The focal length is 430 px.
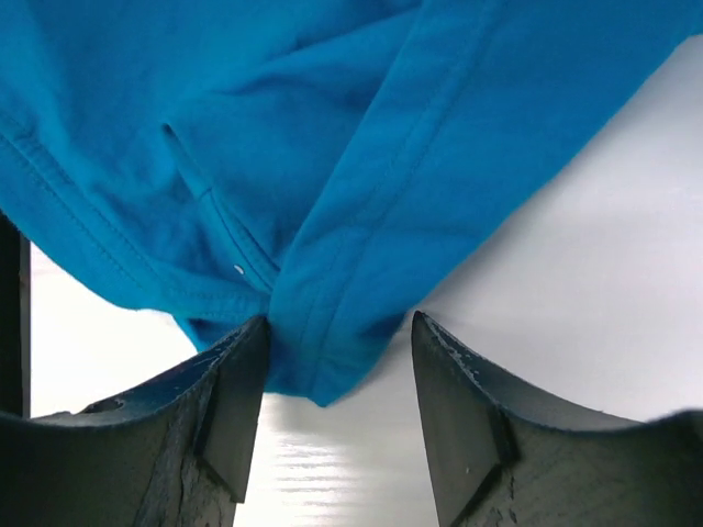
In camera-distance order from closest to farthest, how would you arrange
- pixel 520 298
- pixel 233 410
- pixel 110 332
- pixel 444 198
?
pixel 233 410 → pixel 444 198 → pixel 520 298 → pixel 110 332

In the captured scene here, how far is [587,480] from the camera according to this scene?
0.160 ft

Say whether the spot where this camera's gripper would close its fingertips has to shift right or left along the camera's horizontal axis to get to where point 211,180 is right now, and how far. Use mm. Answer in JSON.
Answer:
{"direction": "left", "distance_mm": 38}

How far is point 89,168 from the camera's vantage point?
140 mm

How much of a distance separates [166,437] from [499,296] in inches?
4.55

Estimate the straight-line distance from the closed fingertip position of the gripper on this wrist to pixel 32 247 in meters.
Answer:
0.136

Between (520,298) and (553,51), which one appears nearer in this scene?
(553,51)

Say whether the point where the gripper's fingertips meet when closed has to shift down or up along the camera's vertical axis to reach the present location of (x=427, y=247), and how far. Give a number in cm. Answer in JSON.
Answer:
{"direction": "up", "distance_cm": 2.6}

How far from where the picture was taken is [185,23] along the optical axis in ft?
0.461

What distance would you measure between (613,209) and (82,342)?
8.06 inches

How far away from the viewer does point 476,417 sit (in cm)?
7.9

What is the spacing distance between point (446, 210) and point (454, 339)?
1.46 inches

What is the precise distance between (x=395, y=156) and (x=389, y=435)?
0.311 feet

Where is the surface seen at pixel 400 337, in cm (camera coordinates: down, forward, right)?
(2.5, 15.2, 1.7)

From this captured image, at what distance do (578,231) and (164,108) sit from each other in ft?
0.474

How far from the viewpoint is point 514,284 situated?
0.146 metres

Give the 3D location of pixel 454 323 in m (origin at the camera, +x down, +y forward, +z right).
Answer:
(0.019, 0.149, 0.036)

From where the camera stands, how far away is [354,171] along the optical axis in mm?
119

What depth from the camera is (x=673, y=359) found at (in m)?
0.137

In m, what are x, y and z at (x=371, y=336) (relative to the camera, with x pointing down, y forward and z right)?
(0.022, 0.136, 0.006)

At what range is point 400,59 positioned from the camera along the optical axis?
0.379 ft

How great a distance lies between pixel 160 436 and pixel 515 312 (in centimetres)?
11.9

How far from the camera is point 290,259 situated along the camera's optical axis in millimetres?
126

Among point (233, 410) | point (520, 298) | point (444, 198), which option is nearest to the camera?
point (233, 410)

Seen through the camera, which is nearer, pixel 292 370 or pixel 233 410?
pixel 233 410

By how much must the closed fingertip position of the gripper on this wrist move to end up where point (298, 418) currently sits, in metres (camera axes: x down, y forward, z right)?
(0.035, 0.007, -0.016)
